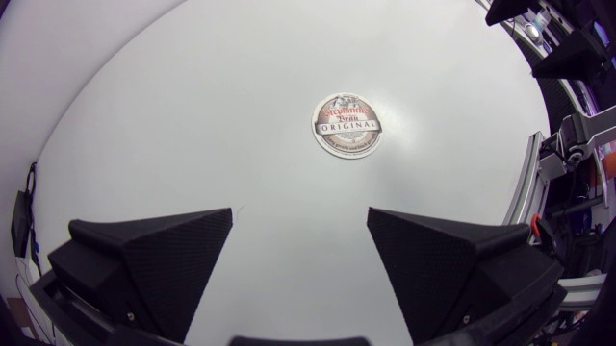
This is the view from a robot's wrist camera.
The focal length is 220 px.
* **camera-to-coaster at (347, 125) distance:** 11.5 inches
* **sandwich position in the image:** not in view
